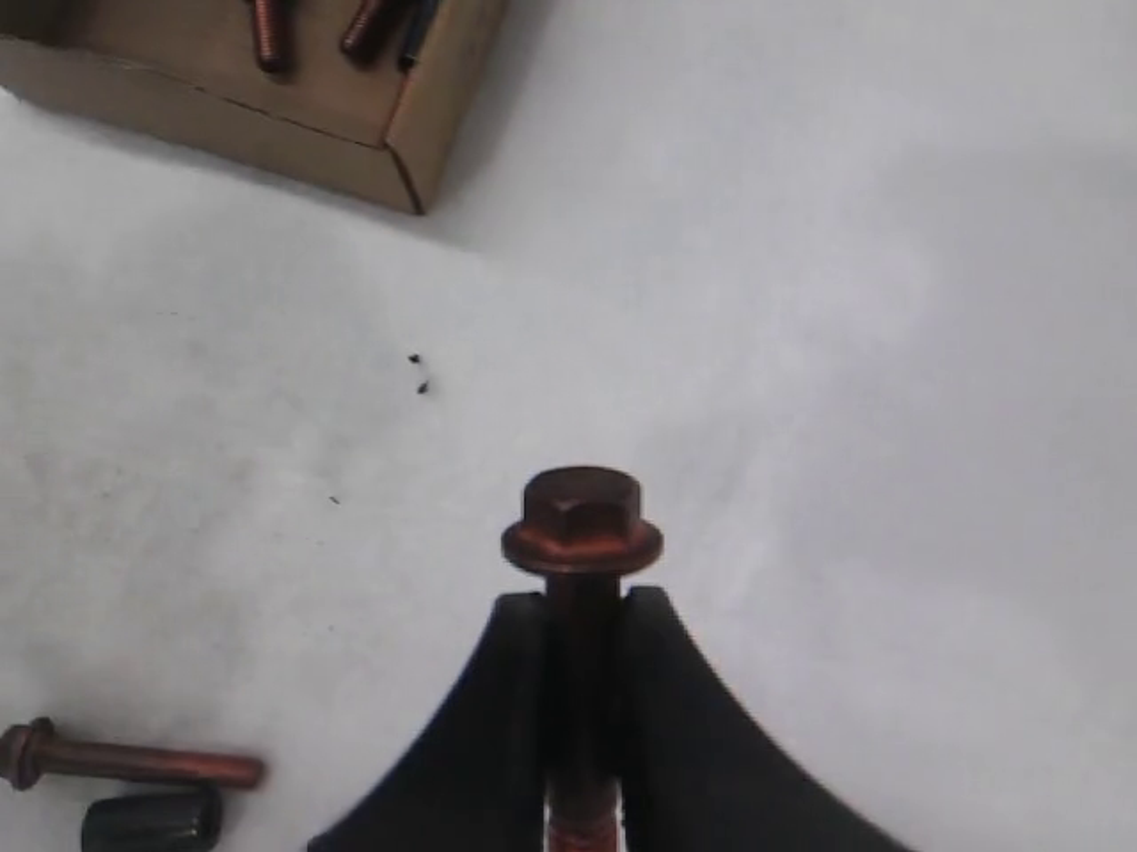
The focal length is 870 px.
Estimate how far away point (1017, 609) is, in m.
0.271
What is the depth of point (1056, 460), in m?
0.279
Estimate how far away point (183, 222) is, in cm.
28.7
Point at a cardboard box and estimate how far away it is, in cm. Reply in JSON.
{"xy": [214, 116], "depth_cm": 25.5}
